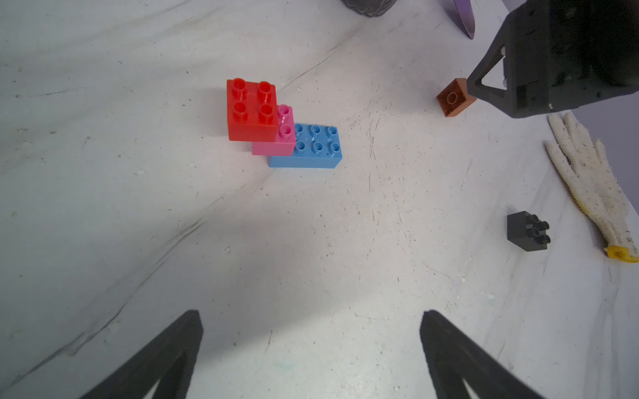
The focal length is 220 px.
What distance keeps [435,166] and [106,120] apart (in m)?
0.314

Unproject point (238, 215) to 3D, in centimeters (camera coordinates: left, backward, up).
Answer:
(6.0, -17.7, -1.4)

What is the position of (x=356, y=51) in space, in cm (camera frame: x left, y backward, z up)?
(-5.4, -28.4, 17.3)

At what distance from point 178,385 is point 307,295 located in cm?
10.4

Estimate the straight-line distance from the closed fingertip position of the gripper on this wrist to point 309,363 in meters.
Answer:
0.089

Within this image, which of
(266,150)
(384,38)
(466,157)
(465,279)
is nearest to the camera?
(266,150)

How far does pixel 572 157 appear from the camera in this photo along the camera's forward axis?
35.0 cm

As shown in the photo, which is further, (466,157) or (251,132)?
(466,157)

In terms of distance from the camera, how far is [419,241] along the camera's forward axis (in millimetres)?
222

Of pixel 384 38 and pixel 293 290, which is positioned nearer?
pixel 293 290

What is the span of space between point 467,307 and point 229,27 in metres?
0.355

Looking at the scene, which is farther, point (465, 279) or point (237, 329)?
point (465, 279)

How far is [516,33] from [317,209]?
0.175 metres

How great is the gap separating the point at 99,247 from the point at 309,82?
0.223 m

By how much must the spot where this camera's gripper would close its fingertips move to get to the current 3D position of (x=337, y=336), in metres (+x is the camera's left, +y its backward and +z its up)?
(-0.018, -0.076, -0.050)

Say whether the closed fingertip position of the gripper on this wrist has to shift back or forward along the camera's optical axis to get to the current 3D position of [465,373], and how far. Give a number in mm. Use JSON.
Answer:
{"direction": "back", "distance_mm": 25}

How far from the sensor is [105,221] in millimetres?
150

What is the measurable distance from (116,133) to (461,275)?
0.325m

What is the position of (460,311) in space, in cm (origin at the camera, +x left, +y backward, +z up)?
(-13.8, -21.1, -10.1)

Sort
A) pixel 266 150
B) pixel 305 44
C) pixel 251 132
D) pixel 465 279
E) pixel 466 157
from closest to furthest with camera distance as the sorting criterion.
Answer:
pixel 251 132
pixel 266 150
pixel 465 279
pixel 305 44
pixel 466 157

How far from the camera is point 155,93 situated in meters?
0.188

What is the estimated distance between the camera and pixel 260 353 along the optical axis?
15.3cm

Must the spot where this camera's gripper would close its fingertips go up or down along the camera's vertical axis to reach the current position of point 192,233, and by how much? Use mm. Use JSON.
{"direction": "up", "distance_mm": 25}

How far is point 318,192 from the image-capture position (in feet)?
0.673

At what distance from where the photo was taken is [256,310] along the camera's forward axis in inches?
6.32

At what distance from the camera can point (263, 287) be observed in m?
0.167

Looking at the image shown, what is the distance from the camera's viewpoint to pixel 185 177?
0.174 meters
